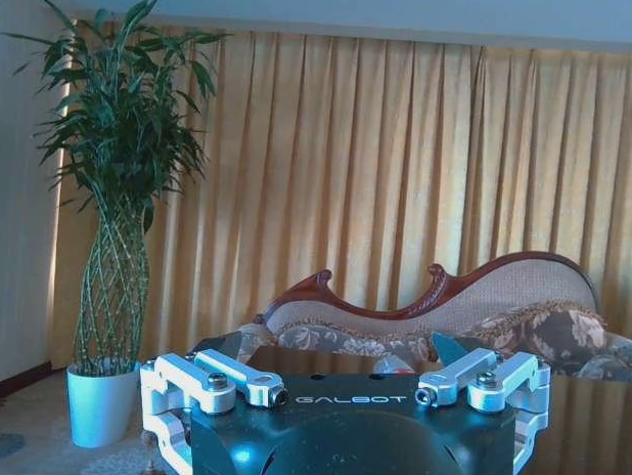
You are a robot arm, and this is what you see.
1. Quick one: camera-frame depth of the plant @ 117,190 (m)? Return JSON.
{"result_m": 1.92}
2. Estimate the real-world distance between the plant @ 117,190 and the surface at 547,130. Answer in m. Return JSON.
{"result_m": 2.55}
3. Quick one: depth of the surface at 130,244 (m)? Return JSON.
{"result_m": 1.99}
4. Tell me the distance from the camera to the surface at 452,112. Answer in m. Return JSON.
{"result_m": 2.55}
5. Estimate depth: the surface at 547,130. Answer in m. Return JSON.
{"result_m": 2.55}
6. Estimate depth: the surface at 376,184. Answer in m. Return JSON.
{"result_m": 2.58}
